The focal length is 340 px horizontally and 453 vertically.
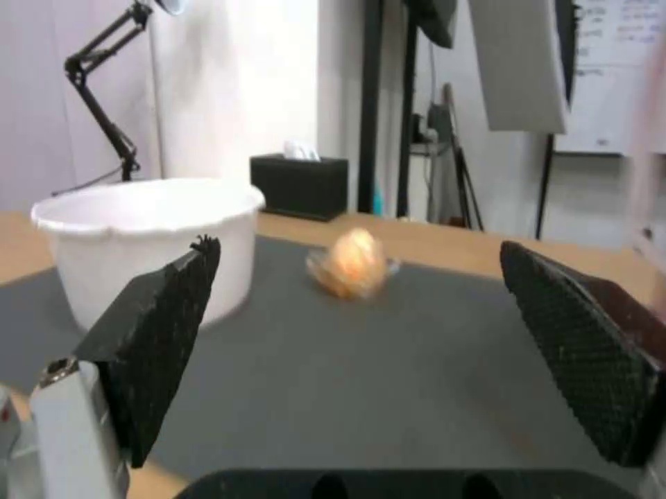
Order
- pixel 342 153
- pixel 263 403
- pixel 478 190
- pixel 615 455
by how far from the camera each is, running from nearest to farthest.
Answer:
pixel 615 455 < pixel 263 403 < pixel 342 153 < pixel 478 190

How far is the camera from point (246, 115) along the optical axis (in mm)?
921

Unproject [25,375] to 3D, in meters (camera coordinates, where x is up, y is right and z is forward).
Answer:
(-0.089, -0.285, 0.307)

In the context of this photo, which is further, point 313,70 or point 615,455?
point 313,70

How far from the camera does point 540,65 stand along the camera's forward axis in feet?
4.70

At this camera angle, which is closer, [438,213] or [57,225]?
[57,225]

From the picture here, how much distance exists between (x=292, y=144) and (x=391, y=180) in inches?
27.53

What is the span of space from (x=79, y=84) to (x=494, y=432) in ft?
3.45

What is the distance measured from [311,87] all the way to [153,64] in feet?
1.69

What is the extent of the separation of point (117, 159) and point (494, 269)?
44.64 inches

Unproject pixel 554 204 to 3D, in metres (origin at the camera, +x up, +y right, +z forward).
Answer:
(0.247, 1.701, 2.598)

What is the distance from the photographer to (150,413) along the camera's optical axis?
0.261 feet

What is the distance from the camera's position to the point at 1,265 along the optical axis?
0.52 metres

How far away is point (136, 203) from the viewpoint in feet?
1.55

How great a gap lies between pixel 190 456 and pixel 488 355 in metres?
0.28

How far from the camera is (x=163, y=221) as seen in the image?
1.611 feet

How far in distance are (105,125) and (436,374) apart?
0.94 m

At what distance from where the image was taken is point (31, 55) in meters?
1.11

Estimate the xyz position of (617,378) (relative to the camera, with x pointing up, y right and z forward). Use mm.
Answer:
(-22, 63, 74)

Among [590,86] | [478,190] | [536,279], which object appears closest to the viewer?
[536,279]

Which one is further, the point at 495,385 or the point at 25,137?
the point at 25,137

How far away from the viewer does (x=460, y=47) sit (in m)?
2.68

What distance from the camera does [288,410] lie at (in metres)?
0.28
